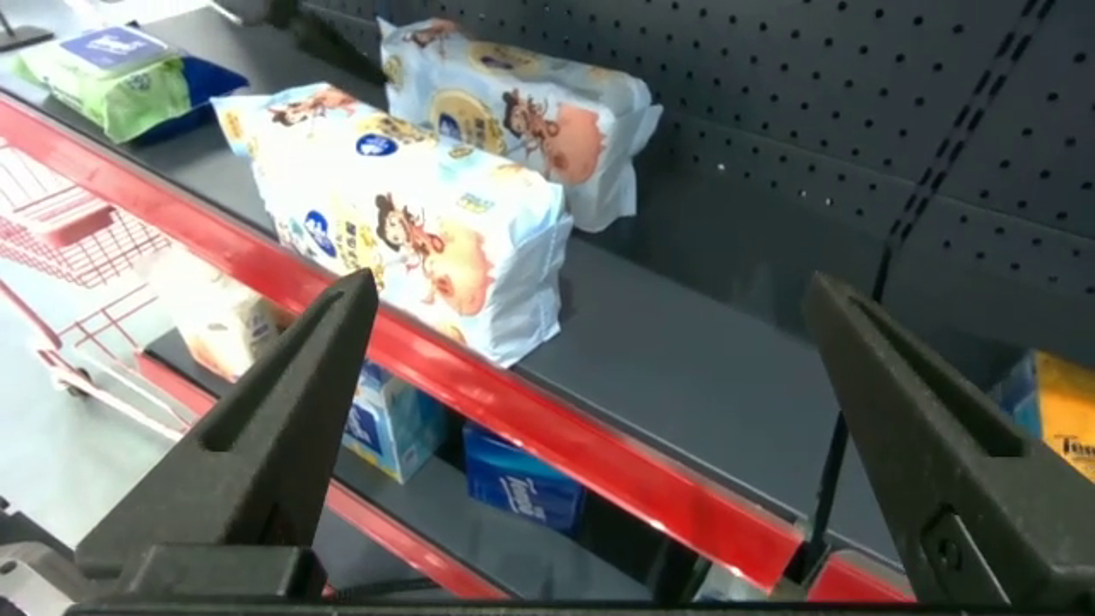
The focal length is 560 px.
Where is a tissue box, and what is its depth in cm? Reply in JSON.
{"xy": [515, 481], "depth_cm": 64.6}
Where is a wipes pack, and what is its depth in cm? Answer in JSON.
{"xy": [553, 112], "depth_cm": 39.1}
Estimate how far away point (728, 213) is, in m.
0.479
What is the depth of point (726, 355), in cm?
36.6
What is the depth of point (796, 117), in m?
0.456
